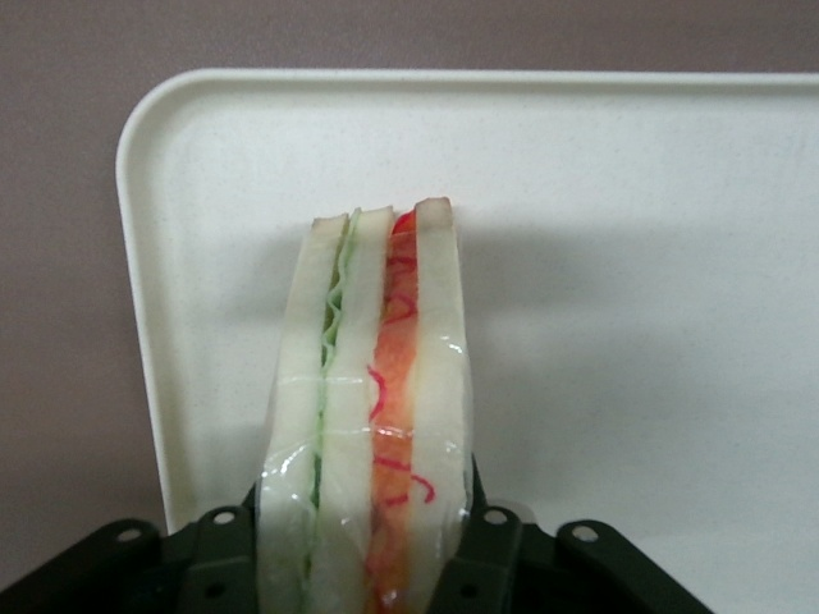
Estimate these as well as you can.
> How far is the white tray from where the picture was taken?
18.1 centimetres
